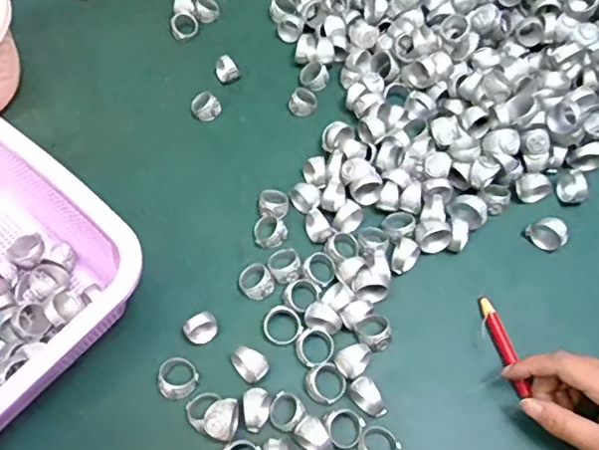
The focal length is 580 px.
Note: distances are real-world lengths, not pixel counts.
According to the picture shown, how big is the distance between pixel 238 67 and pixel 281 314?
0.25 metres

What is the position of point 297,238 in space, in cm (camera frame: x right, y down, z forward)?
(-0.2, 1.1, 45.7)

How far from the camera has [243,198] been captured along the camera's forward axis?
484 millimetres

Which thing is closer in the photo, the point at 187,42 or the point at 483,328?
the point at 483,328

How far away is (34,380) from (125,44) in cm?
34.3

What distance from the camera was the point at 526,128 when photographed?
461mm

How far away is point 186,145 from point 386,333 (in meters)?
0.24

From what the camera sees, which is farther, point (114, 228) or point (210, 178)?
point (210, 178)

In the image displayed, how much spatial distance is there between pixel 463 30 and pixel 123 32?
1.076 ft

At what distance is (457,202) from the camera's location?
0.45 m

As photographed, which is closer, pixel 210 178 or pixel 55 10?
pixel 210 178

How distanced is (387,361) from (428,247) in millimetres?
96

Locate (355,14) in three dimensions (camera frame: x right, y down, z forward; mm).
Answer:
(53, -199, 546)

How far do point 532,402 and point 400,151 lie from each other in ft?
0.70

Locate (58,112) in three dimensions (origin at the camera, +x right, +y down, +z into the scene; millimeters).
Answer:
(-223, -103, 533)

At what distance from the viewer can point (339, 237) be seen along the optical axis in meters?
0.45

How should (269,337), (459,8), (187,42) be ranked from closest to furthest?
(269,337) < (459,8) < (187,42)

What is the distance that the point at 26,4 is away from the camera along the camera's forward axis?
1.966 ft

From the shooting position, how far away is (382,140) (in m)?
0.48

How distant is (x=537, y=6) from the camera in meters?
0.52

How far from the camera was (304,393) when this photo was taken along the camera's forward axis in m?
0.40

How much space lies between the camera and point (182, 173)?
501 millimetres

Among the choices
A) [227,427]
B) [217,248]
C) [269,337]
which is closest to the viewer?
[227,427]
